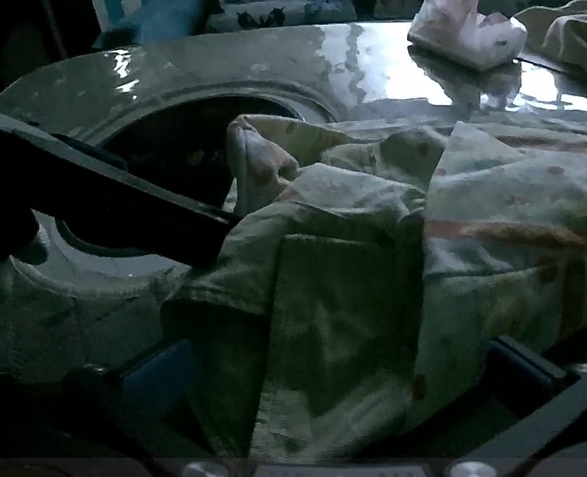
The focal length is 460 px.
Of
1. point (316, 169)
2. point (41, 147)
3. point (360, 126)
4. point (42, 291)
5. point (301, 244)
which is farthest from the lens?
point (360, 126)

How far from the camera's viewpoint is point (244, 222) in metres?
0.222

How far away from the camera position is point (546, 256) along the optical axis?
0.181 meters

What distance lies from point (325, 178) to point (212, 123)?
22.2 centimetres

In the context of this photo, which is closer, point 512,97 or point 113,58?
point 512,97

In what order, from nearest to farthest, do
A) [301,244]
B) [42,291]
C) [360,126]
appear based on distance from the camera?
[301,244]
[42,291]
[360,126]

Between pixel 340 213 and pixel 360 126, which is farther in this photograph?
pixel 360 126

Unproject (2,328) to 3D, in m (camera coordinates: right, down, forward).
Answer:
(-0.205, 0.063, 0.268)

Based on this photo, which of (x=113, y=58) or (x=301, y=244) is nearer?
(x=301, y=244)

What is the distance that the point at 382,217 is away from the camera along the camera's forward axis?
219 mm

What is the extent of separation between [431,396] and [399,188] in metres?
0.109

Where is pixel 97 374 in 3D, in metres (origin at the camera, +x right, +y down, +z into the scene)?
(-0.043, 0.029, 0.090)

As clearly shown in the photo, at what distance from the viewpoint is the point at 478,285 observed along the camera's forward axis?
7.08 inches

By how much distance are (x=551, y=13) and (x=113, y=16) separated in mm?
3443

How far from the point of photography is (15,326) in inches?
10.64

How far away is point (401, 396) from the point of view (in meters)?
0.175

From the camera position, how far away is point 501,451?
0.199 feet

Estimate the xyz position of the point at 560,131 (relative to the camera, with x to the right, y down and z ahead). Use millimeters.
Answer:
(212, -86, 313)

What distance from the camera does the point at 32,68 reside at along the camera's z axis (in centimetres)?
258.4

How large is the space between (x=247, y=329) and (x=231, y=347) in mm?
11

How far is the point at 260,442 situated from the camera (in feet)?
0.575

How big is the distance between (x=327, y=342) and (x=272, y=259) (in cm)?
4.7

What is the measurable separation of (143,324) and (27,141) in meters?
0.150
